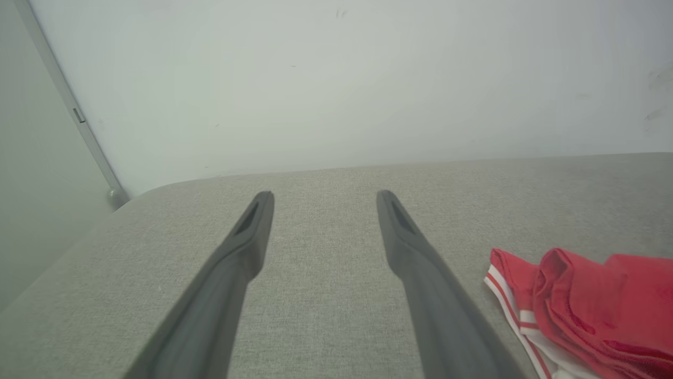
Prompt: Work out how far pixel (269, 331) is from the camera's viewpoint. Answer in millimeters. Number only.
Response: 214

Prompt: Work out how far pixel (550, 213) is from the camera's viewpoint. Answer in millimeters. Number only.
Response: 305

Prompt: Work out how far pixel (409, 77) is from the camera's viewpoint. Answer in millimeters. Number only.
Response: 558

Prompt: Work out how far pixel (403, 170) is from the camera's viewpoint. Answer in millimeters. Number only.
Response: 441

Prompt: Work out how far pixel (242, 53) is from the camera's viewpoint. Answer in millimeters. Number only.
Response: 550

Prompt: Work out how far pixel (306, 317) is from the camera's viewpoint. Answer in millimeters. Number only.
Response: 222

Prompt: In this picture, how far from the camera is pixel (242, 253), in millimeters? Number only.
Response: 76

Prompt: Tell me the distance between pixel (306, 317) and pixel (242, 53). Answer in millimeters. Number only.
Response: 551

